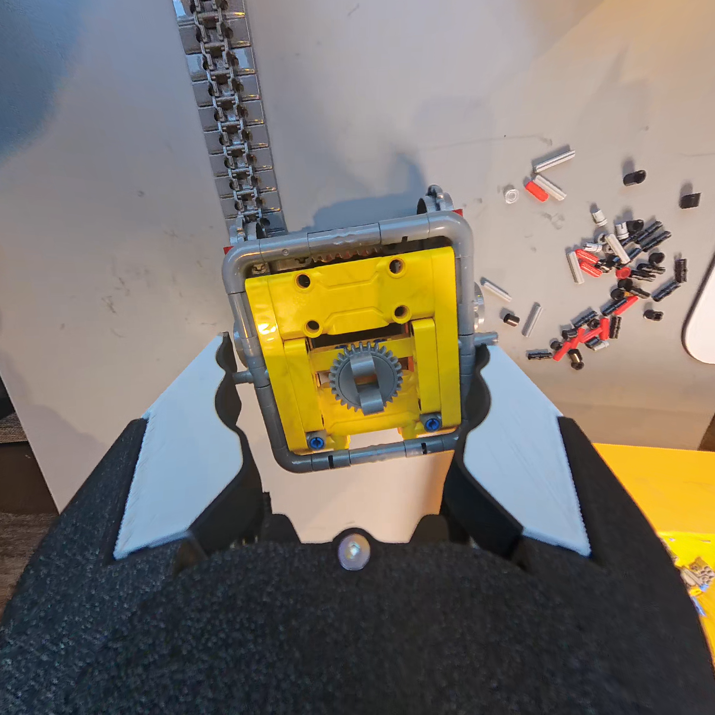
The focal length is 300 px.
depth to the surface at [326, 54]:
0.171 m
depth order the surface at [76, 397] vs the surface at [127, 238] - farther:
the surface at [76, 397]
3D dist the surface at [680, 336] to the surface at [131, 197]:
0.401 m
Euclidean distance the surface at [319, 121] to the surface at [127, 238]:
0.150 m
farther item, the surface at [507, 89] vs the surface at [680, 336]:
the surface at [680, 336]
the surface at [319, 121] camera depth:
0.182 m
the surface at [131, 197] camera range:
0.197 m
